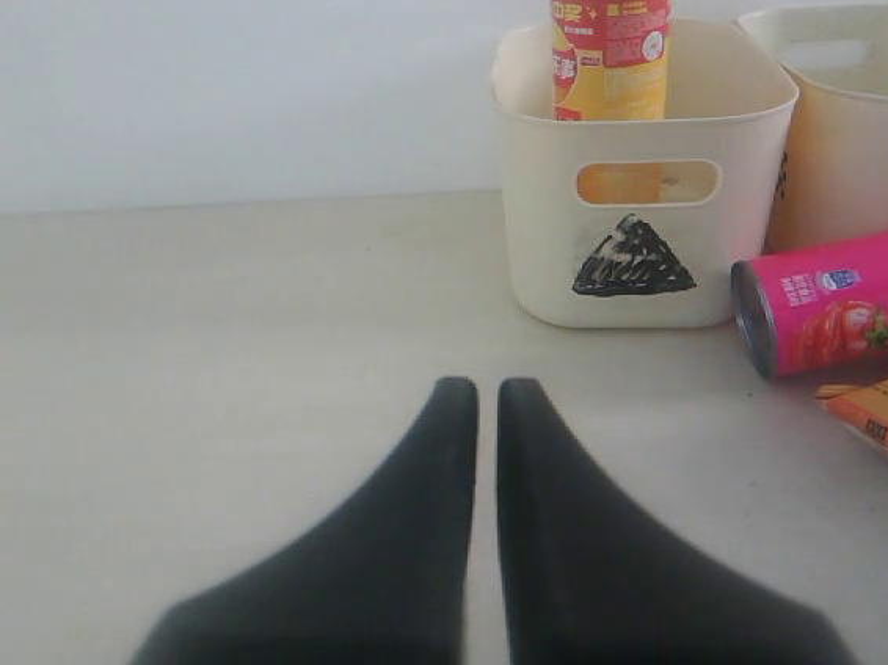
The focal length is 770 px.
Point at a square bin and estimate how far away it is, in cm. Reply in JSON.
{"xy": [636, 256], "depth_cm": 45.4}
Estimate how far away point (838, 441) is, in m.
0.40
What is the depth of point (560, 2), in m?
0.41
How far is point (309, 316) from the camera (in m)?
0.52
